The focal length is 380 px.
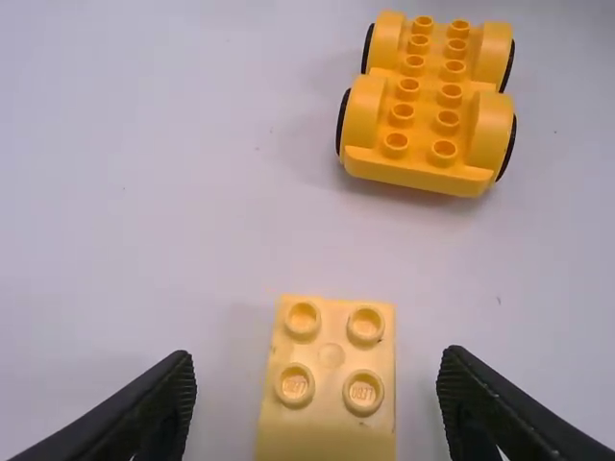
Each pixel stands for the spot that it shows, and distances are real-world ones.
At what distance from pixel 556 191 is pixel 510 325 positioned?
0.06m

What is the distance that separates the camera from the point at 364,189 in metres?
0.15

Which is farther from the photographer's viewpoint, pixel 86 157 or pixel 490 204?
pixel 86 157

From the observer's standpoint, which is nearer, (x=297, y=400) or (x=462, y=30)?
(x=297, y=400)

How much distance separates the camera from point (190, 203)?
0.15 metres

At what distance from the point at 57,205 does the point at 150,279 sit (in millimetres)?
57

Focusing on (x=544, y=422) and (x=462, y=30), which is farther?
(x=462, y=30)

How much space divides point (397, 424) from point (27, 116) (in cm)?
21.0

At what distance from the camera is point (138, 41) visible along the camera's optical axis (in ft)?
0.70

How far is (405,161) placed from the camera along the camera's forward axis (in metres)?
0.13

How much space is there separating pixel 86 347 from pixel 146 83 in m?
0.14

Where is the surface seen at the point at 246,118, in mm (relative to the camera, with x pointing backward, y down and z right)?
(-173, -54, -32)

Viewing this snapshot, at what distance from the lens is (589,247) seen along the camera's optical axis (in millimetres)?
132

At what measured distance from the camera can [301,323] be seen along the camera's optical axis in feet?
0.33

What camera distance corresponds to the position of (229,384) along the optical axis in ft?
0.36

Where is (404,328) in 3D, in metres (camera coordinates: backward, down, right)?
(-0.118, 0.030, 0.028)

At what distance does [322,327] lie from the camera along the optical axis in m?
0.10
